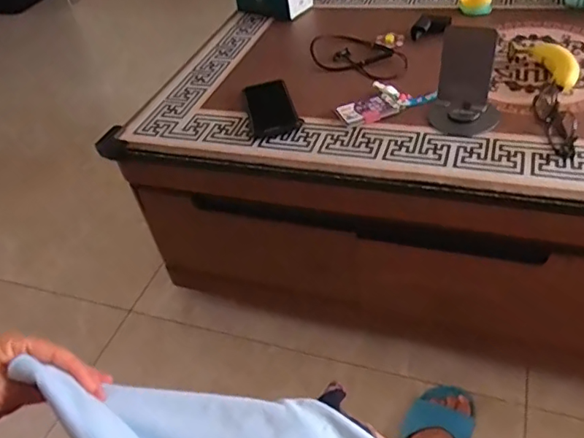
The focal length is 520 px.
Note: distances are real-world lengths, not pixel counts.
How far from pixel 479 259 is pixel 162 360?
639 mm

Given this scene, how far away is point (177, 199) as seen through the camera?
89.7 cm

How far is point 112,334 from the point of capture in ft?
3.564

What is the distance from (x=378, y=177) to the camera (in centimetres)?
70.8

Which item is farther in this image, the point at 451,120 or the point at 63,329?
the point at 63,329

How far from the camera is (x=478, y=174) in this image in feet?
2.228

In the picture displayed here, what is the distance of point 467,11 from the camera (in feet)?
3.354

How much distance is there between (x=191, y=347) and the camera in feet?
3.425

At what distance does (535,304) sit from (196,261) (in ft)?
2.042

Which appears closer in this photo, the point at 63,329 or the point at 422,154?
the point at 422,154

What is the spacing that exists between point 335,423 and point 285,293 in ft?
2.010

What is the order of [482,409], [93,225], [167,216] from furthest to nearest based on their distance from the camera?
[93,225], [167,216], [482,409]

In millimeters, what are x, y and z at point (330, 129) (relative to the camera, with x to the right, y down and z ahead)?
(59, -137, 789)

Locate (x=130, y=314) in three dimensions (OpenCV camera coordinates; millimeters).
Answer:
(-351, 207, 1117)

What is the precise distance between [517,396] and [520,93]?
524mm

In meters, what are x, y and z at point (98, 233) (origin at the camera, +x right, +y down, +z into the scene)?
(-0.502, 0.037, 1.335)

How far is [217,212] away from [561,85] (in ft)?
1.902

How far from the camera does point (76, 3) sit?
225.1 centimetres

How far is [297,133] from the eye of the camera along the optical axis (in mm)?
792

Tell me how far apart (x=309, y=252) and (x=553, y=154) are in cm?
41.4

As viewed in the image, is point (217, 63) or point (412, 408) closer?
point (412, 408)

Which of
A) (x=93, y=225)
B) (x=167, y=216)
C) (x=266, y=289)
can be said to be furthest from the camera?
(x=93, y=225)

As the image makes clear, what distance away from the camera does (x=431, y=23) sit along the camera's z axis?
0.948 metres
